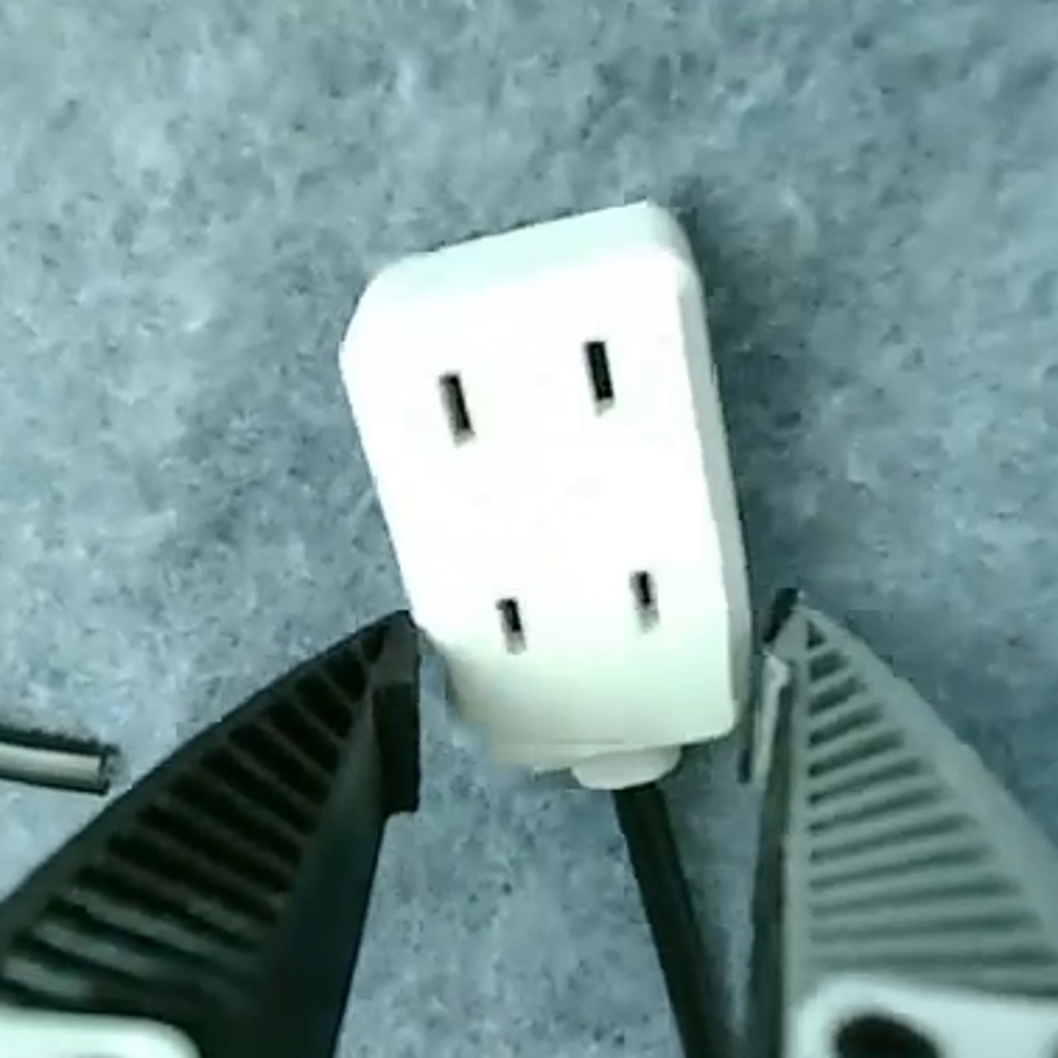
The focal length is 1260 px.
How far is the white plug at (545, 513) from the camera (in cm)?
11.4
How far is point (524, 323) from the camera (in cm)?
10.5
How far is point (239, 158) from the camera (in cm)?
12.1
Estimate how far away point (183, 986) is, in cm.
8.4
